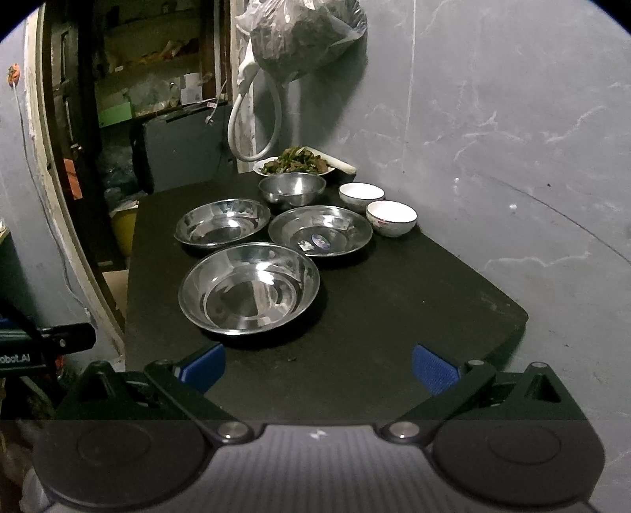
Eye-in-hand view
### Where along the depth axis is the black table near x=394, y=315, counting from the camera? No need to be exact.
Approximately 0.32 m.

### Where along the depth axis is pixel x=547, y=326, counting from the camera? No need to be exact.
Approximately 0.30 m.

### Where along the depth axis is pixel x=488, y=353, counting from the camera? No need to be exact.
Approximately 0.27 m.

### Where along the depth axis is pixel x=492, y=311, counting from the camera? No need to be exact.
Approximately 0.32 m.

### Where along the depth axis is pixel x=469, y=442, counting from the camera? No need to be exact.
Approximately 0.05 m.

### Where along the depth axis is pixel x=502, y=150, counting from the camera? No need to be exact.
Approximately 0.30 m.

